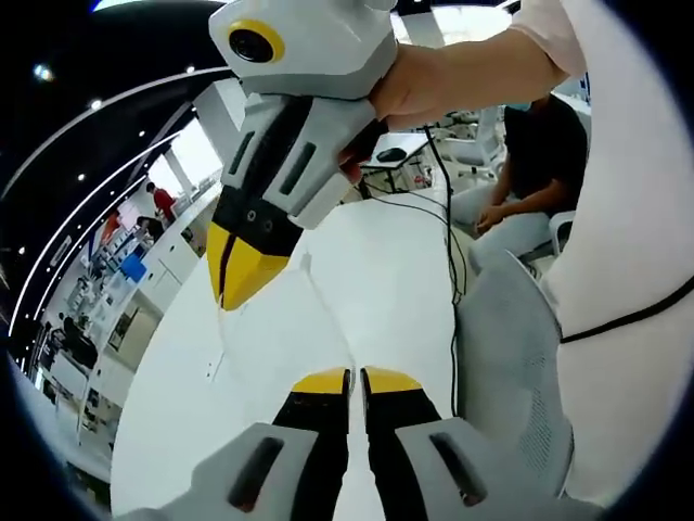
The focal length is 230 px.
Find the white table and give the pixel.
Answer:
[184, 423]

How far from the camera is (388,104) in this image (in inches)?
3.28

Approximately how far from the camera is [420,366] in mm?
356

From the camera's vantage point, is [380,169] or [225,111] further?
[225,111]

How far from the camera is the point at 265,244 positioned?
10.0 cm

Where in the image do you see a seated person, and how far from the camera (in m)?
[531, 141], 0.588 m

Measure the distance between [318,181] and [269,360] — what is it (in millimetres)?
497

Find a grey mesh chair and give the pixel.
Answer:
(510, 358)

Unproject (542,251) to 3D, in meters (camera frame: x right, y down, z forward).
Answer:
(0.768, -0.037, 0.689)

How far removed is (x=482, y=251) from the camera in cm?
77.1

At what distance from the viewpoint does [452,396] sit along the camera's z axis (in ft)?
0.964

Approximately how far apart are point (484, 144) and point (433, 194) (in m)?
1.244

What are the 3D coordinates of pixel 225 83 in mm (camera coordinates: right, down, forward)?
(-2461, -3419, 2894)

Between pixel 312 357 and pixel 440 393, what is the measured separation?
264 mm

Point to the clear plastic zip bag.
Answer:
[284, 326]

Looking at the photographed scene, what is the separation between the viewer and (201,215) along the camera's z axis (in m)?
2.868

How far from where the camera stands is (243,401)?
0.403m

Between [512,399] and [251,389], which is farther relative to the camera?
[251,389]

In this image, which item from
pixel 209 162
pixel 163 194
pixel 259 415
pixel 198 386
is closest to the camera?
pixel 259 415

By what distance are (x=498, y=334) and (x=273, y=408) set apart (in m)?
0.432

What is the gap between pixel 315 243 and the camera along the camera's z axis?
750 millimetres
